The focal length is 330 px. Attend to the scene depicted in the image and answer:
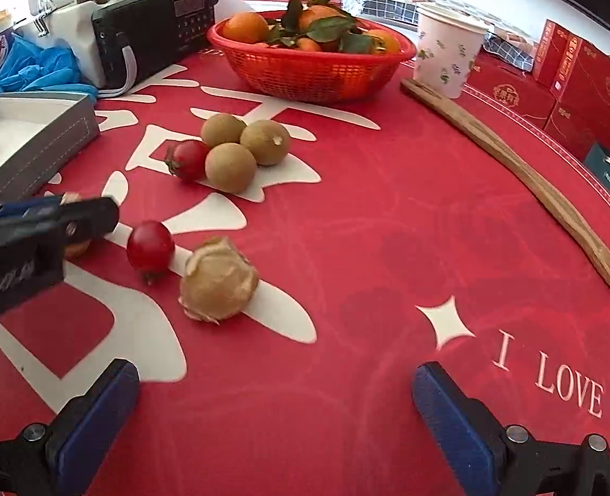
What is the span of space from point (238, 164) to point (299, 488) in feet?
0.455

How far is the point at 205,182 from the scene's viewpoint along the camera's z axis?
17.0cm

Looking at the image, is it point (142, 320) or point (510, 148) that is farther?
point (510, 148)

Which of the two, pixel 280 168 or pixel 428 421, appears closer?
pixel 428 421

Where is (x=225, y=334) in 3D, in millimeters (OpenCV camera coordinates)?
(-30, 32, 119)

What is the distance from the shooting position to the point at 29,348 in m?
0.102

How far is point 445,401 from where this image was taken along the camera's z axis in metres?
0.085

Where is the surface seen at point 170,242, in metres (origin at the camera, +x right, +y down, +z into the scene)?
(-0.055, -0.003, 0.127)

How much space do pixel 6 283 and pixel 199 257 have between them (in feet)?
0.216

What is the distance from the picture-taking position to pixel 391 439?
9.8 cm

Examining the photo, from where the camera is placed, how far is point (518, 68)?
100.2 centimetres

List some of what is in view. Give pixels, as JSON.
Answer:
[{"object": "husked fruit", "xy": [77, 248]}]

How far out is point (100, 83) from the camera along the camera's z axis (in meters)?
0.249

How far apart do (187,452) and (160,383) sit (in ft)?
0.090

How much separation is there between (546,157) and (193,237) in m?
0.303

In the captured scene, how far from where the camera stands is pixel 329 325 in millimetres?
125

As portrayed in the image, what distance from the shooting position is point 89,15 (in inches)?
7.69

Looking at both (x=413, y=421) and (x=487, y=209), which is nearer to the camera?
(x=413, y=421)
